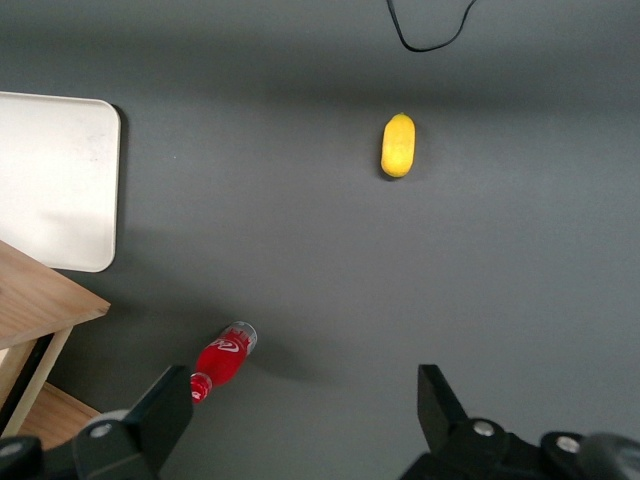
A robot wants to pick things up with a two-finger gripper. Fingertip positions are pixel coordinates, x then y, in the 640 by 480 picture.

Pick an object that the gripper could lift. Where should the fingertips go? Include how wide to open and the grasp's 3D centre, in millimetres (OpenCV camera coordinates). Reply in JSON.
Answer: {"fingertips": [[374, 147], [417, 147]], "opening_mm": 62, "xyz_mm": [103, -135, 559]}

